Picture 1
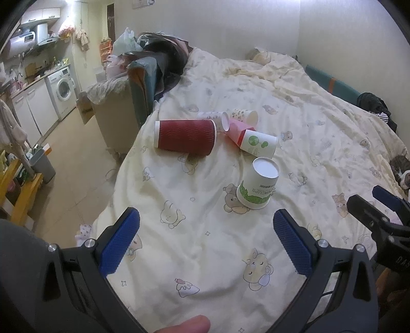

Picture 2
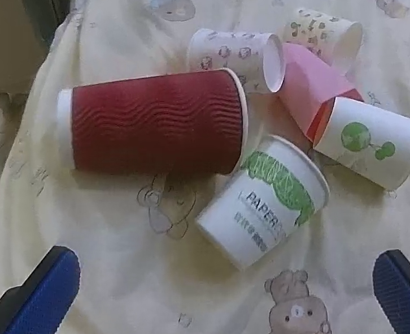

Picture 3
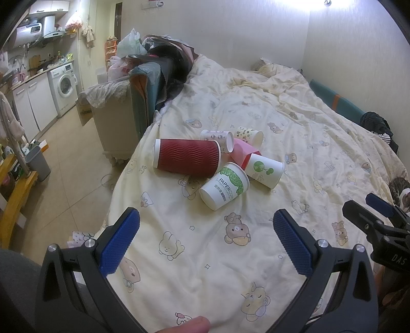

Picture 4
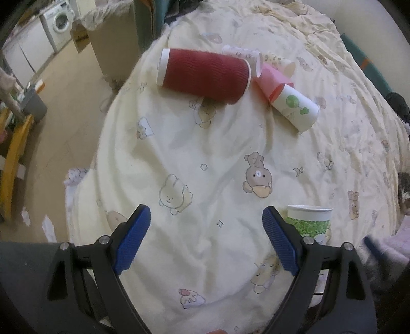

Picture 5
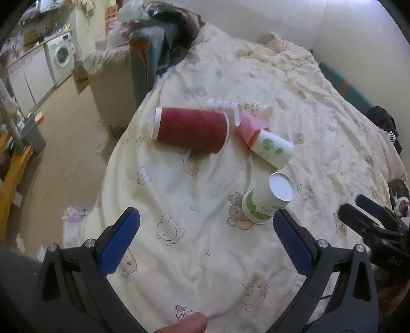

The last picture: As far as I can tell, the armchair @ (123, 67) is 54 cm from the camera.
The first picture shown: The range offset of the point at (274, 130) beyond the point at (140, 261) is 32 cm.
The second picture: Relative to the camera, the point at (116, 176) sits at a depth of 27 cm.
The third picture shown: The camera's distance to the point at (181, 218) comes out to 28 cm.
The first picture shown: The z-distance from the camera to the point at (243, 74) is 106 cm.
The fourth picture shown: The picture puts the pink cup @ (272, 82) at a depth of 25 cm.
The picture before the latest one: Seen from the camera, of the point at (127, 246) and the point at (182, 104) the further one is the point at (182, 104).
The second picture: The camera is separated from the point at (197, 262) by 26 cm.
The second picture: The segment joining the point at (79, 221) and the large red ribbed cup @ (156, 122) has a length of 9 cm.
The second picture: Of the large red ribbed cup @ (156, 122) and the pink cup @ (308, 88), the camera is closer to the large red ribbed cup.
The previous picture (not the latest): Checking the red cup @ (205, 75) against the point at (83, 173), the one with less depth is the red cup @ (205, 75).
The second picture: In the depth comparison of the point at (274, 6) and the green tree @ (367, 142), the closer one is the green tree @ (367, 142).
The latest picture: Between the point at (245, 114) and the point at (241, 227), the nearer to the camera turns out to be the point at (241, 227).
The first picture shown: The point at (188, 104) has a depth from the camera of 51 cm.
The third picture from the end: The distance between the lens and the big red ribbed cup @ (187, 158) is 30 cm.
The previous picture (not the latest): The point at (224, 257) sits 16 cm from the camera.
